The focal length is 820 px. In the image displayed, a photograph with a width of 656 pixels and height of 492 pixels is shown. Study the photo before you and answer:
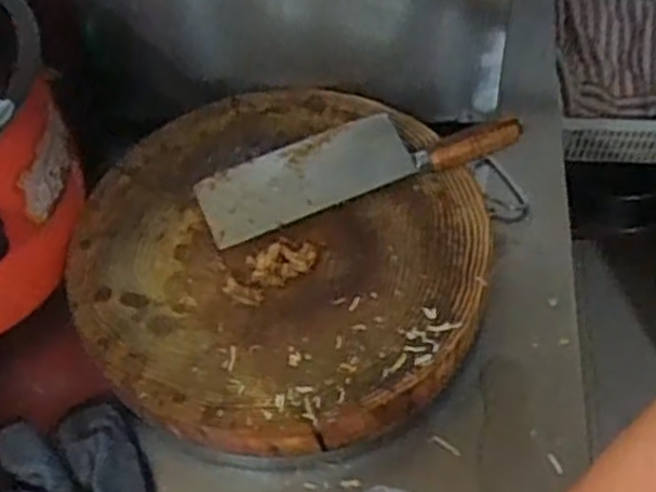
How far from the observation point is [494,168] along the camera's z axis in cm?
87.0

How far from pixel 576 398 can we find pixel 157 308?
379 millimetres

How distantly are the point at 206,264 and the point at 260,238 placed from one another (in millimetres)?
54

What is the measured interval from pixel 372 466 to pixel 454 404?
0.090m

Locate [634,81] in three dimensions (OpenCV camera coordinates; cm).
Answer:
(47.5, -25.4, 126.4)

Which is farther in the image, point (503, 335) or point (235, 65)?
point (235, 65)

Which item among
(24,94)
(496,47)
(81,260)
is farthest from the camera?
(496,47)

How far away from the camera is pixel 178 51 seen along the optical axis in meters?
0.880

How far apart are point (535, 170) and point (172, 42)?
409 mm

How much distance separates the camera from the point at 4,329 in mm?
772

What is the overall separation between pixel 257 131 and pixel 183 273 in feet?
0.581

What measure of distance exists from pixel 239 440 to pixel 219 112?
1.152 feet

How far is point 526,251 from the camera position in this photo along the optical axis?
83.6cm

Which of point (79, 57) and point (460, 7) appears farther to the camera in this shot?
point (79, 57)

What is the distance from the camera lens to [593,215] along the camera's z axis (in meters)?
1.498

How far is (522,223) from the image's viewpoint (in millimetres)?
853

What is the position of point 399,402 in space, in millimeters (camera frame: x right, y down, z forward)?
(58, 127, 661)

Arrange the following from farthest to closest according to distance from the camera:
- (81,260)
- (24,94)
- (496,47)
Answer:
(496,47)
(81,260)
(24,94)

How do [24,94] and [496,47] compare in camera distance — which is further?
[496,47]

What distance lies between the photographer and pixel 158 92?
36.34 inches

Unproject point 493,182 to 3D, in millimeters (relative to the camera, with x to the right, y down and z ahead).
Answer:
(175, -67, 864)

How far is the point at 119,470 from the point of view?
2.216 ft

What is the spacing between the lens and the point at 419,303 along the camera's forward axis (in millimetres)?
709
